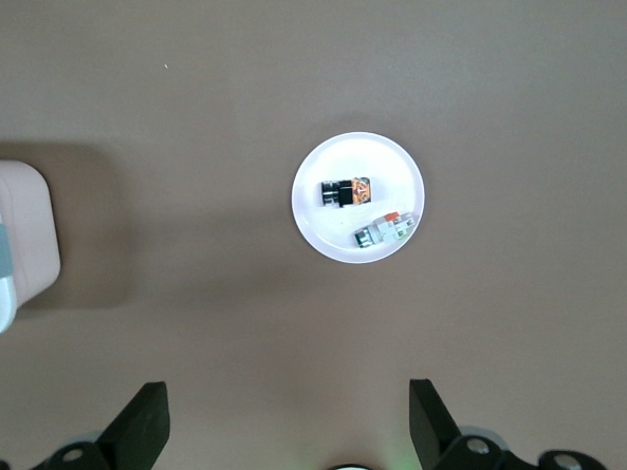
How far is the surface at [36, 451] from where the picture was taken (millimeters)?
717 mm from the camera.
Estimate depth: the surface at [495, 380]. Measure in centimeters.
Its depth is about 64.4 cm.
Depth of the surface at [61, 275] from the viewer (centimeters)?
63.8 cm or so.
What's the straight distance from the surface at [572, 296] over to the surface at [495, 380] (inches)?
Close to 6.9 in.
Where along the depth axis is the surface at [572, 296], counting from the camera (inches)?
23.9 in, roughly.
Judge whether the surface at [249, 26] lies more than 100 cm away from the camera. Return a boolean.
false
